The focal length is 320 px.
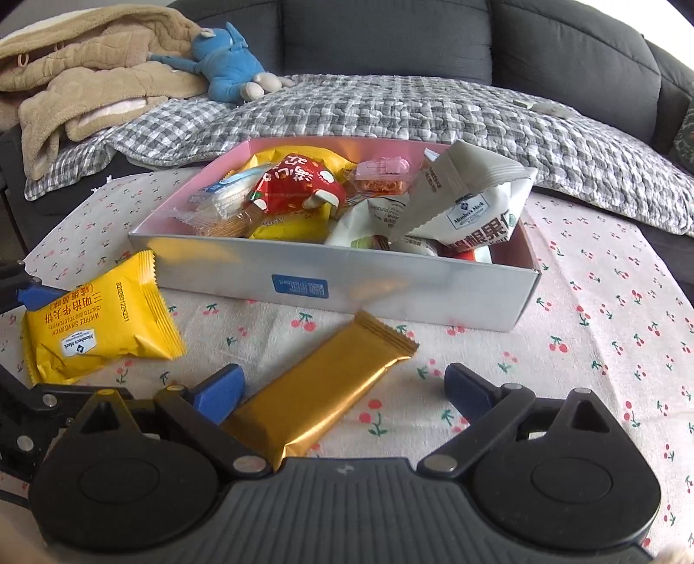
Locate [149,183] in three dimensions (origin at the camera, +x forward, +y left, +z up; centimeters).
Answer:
(36.8, 26.7, 15.3)

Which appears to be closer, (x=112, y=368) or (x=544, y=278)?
(x=112, y=368)

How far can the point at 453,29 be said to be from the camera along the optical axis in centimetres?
58.0

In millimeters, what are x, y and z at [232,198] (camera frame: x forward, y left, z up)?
(187, 69, 60)

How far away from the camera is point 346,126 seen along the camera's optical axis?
346 millimetres

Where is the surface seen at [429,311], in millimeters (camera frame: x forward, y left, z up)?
(172, -46, -9)

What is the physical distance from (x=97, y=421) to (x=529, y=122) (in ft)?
1.51

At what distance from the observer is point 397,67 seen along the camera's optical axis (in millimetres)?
647

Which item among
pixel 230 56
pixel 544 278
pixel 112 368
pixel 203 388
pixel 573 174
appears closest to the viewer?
pixel 203 388

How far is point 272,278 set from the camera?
0.18 m

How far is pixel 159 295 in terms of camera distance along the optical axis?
0.17m

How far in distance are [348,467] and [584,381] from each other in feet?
0.54

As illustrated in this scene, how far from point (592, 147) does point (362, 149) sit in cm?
30.8

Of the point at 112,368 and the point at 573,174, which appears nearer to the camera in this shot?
the point at 112,368

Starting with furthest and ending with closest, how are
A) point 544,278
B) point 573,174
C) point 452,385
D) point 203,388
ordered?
point 573,174, point 544,278, point 452,385, point 203,388

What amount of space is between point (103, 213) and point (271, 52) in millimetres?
684

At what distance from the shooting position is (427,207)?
0.488 feet

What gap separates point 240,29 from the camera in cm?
65.6

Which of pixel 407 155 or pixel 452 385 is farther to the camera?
pixel 407 155

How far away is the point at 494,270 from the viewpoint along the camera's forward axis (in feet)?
0.47

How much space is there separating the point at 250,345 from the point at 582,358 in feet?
0.65

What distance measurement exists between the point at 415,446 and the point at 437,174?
12.9 centimetres

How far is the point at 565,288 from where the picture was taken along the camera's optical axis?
0.652 ft
